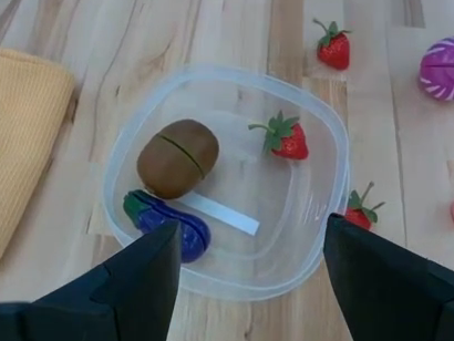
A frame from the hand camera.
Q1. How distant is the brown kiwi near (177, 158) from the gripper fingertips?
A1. approx 6.2 inches

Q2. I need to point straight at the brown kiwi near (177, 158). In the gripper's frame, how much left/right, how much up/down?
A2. The gripper should go 1.5 inches left and 1.0 inches down.

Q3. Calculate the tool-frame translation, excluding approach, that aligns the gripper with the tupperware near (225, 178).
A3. Shift 0.2 inches left and 2.2 inches down.

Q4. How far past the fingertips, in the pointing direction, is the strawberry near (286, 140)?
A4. 7.3 inches ahead.

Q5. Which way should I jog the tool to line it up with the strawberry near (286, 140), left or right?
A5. Easy: right.

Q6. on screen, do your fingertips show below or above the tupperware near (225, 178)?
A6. The fingertips appear below the tupperware near (225, 178) in the image.

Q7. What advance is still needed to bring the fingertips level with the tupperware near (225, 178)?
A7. Approximately 7.4 inches.

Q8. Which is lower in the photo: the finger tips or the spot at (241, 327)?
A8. In the photo, the spot at (241, 327) appears lower than the finger tips.

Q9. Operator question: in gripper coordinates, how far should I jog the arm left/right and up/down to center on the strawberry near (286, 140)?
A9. Shift 1.8 inches right and 0.8 inches down.

